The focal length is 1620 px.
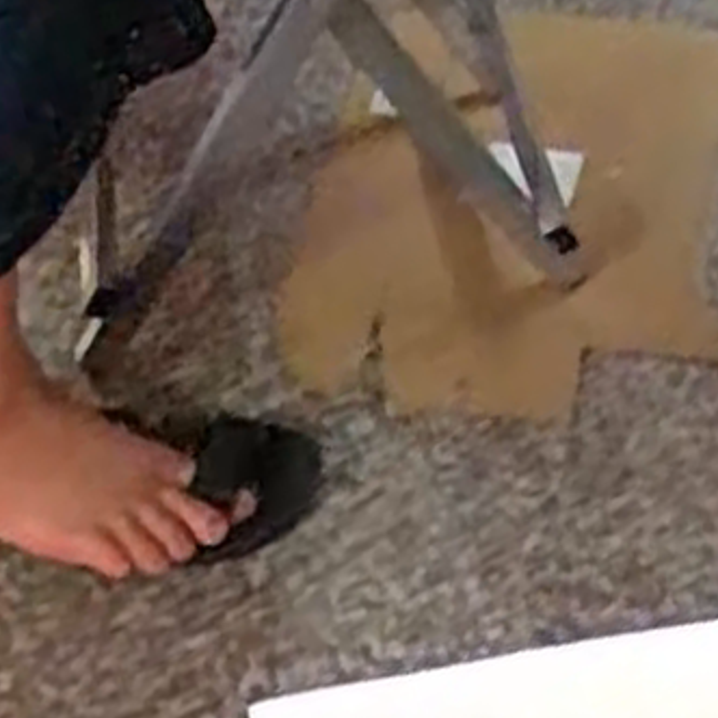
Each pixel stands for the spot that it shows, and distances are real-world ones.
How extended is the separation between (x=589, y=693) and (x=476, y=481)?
2.503ft

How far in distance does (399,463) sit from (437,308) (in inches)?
6.81

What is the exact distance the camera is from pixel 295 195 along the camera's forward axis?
4.737 ft

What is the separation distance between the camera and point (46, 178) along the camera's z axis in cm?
111.8

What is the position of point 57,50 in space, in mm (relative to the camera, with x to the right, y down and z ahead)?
(-189, -192, 1009)

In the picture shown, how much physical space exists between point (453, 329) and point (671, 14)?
1.586 feet

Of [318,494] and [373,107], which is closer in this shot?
[318,494]

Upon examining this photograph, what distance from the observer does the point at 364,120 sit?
1477 millimetres

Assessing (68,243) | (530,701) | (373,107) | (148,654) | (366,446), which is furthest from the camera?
(373,107)

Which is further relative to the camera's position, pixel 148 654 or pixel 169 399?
pixel 169 399

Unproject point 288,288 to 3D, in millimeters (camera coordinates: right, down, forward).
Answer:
(-56, -57, 1302)

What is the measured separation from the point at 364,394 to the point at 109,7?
0.374m

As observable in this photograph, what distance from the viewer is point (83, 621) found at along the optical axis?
3.550 feet

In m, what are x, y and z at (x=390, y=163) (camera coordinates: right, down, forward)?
(0.028, -0.176, 1.452)

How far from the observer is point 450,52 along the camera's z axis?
1.460 m

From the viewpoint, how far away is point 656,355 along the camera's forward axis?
4.062 ft

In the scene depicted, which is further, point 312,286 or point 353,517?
point 312,286

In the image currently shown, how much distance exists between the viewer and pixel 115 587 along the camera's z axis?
109.2cm

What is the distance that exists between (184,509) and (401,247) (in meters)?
0.358

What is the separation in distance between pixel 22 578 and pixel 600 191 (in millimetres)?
587

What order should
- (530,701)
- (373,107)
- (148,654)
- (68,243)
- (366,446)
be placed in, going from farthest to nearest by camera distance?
(373,107), (68,243), (366,446), (148,654), (530,701)

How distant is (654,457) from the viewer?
3.835ft

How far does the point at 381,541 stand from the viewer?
3.691 feet
